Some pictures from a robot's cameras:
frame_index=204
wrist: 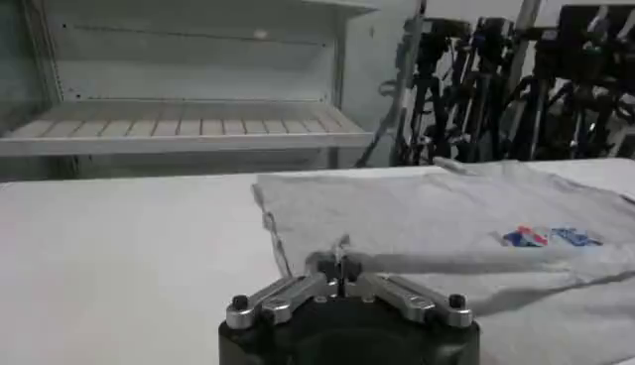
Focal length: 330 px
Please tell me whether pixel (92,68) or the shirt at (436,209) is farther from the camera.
pixel (92,68)
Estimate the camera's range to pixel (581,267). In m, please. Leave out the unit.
0.360
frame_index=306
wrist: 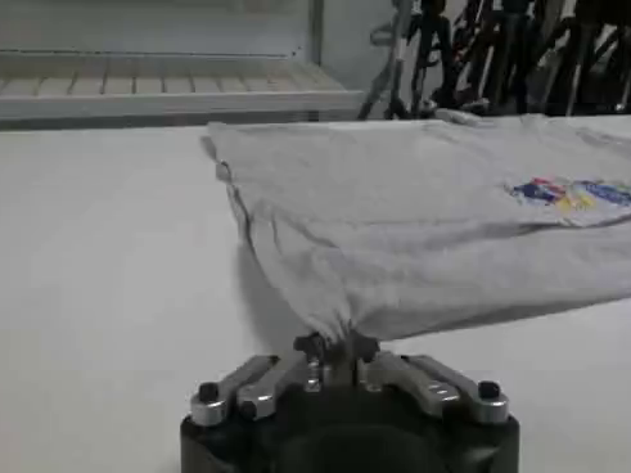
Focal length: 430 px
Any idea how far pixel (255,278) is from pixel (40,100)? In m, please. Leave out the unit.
0.718
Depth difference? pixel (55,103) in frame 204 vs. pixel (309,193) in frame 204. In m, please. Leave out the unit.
0.511
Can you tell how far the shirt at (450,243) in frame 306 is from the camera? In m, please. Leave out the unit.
0.327
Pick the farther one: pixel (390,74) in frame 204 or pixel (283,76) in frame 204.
pixel (283,76) in frame 204
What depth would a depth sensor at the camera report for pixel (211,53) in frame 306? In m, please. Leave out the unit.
1.167
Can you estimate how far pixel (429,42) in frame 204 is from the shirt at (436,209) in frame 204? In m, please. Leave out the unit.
0.790
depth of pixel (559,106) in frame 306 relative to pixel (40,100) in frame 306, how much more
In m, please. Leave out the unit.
0.574
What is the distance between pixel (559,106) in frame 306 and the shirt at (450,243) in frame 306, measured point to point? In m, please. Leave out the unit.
1.271
